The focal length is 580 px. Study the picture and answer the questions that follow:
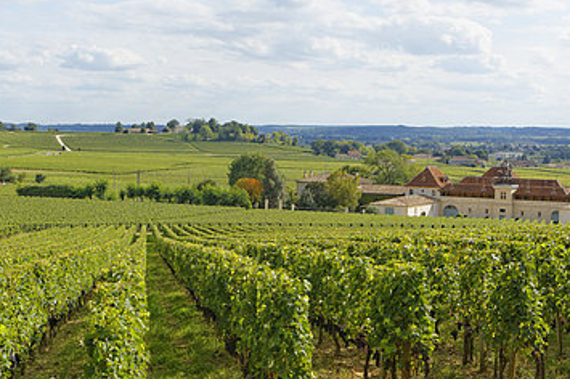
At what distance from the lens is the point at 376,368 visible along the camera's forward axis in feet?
53.3

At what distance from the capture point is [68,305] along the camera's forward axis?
20688 mm

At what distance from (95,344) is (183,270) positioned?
58.1ft

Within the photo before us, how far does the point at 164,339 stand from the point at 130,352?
9166 mm

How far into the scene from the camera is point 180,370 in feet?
51.2

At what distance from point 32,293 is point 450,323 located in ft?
40.8

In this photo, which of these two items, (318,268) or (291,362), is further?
(318,268)

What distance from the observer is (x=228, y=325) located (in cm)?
1599

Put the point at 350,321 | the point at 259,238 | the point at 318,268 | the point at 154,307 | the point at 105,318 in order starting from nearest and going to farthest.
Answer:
the point at 105,318
the point at 350,321
the point at 318,268
the point at 154,307
the point at 259,238

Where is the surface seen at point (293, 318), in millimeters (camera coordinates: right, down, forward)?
(127, 2445, 10992)

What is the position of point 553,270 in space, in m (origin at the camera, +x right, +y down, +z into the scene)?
(6.71, 2.07, 15.55)

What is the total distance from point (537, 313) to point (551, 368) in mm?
2928

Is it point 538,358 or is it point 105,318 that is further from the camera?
point 538,358

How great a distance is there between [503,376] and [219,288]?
7.98 metres

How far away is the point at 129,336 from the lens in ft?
33.7

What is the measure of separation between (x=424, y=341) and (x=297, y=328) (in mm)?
3073

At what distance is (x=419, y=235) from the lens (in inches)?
1233

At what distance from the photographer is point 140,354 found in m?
10.6

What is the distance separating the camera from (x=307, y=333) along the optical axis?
11.1 meters

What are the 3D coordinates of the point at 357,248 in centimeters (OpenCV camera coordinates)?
(286, 241, 2404)

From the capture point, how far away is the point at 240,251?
26.5 meters

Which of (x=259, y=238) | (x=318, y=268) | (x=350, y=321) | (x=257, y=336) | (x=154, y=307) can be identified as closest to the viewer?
(x=257, y=336)

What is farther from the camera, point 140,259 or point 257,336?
point 140,259
